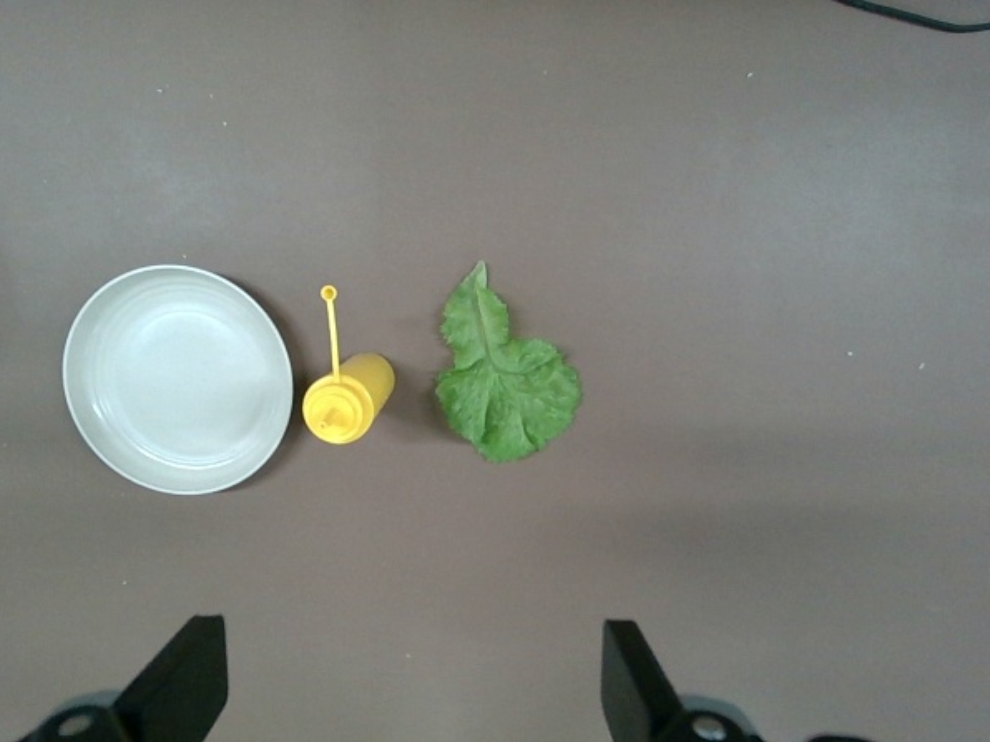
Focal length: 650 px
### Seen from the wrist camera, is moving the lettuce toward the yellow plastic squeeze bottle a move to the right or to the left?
Left.

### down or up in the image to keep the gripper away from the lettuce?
Down.

